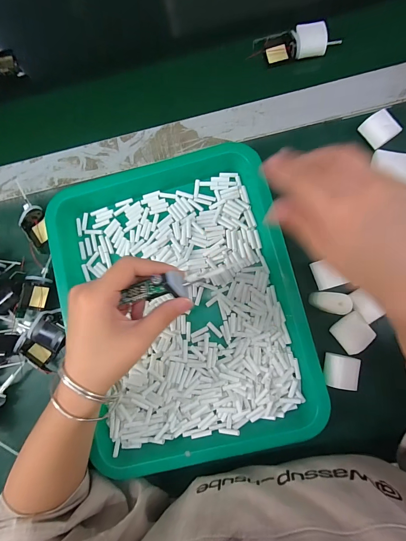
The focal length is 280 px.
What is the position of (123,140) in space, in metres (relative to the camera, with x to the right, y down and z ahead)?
(-0.105, -0.172, 0.367)

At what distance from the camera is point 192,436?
0.30 meters

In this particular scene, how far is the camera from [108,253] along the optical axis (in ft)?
1.13

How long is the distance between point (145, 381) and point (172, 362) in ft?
0.13

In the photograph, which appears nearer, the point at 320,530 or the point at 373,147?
the point at 320,530

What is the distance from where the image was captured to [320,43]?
0.34 metres

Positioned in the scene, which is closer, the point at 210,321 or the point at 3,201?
the point at 210,321

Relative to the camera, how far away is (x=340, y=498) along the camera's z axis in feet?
0.71

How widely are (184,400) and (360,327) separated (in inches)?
8.26

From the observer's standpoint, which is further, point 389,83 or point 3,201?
point 3,201

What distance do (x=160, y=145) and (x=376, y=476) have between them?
16.53 inches

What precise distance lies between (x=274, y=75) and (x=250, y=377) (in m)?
0.39

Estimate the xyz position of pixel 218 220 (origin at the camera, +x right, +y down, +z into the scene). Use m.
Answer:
(0.019, -0.059, 0.332)

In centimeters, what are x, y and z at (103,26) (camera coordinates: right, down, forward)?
(-33.1, -81.3, 92.4)

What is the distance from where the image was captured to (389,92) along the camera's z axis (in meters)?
0.33

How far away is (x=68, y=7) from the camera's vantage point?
848 millimetres

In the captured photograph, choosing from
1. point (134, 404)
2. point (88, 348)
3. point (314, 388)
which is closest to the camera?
point (88, 348)

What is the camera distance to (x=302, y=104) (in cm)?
34.6

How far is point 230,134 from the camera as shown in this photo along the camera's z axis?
35.0 cm

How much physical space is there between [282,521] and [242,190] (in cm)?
31.4

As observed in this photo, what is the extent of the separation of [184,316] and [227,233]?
0.364 ft

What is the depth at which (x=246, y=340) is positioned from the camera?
0.31 metres

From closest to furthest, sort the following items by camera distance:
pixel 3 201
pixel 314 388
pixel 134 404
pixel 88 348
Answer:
pixel 88 348, pixel 314 388, pixel 134 404, pixel 3 201
